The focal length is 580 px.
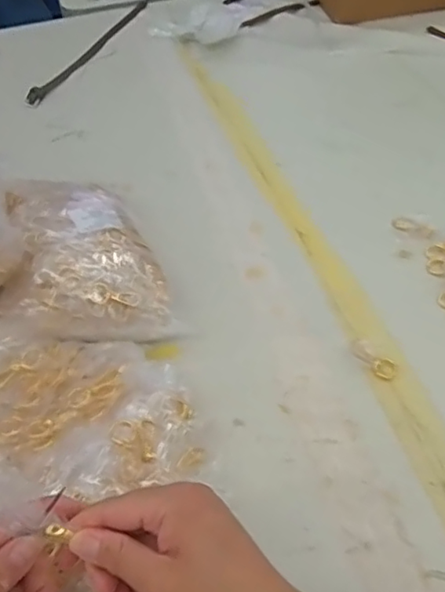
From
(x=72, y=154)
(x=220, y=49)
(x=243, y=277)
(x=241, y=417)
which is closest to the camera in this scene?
(x=241, y=417)

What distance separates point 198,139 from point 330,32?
40.1 centimetres

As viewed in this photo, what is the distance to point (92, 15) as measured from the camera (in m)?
1.15

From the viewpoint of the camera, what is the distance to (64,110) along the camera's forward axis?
0.93m

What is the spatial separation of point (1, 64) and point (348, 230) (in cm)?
72.2

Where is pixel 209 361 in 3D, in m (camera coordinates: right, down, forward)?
(-0.012, 0.064, 0.568)

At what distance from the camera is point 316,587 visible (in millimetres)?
429

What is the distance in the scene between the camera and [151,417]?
1.656 ft

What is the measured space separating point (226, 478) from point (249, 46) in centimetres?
81.1

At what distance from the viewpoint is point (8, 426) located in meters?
0.49

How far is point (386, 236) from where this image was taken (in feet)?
2.26

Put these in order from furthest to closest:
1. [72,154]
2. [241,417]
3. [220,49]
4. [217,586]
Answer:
[220,49]
[72,154]
[241,417]
[217,586]

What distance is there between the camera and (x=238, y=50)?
1.03 m

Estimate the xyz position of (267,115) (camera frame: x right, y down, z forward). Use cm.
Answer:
(6.8, -27.4, 88.1)

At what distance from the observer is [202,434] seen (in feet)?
1.70

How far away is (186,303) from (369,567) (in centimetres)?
30.4

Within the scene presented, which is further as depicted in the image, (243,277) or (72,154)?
(72,154)

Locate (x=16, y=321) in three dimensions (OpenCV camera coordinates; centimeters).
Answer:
(-19.1, 2.4, 54.0)

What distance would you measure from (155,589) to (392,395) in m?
0.30

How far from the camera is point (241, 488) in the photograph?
1.592 feet

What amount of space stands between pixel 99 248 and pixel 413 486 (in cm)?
37.1

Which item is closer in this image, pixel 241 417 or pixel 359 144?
pixel 241 417

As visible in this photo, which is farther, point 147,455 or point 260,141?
point 260,141
